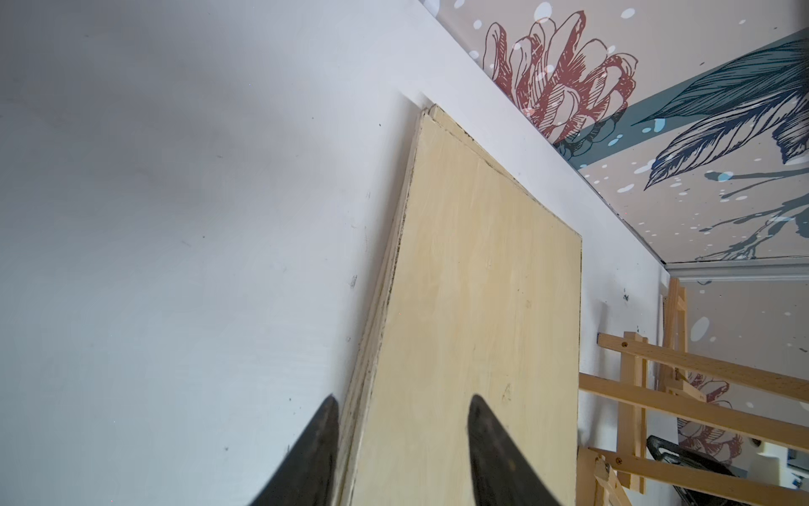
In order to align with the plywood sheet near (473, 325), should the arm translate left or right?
right
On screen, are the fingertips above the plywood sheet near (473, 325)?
no
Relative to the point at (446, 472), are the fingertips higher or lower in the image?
higher
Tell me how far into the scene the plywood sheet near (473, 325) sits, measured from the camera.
9.7 in
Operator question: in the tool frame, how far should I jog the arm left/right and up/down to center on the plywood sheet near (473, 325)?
2.4 in right, 3.1 in down
